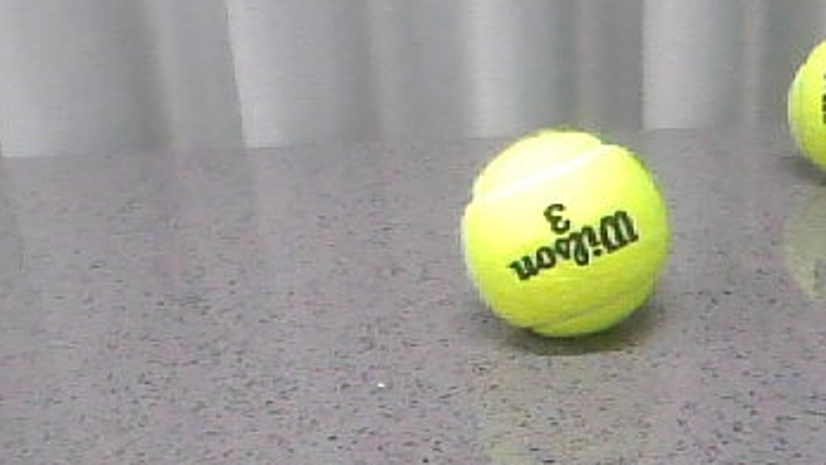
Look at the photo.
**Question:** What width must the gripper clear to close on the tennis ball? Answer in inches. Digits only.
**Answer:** 2.6

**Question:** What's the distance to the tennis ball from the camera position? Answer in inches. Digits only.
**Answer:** 14.1

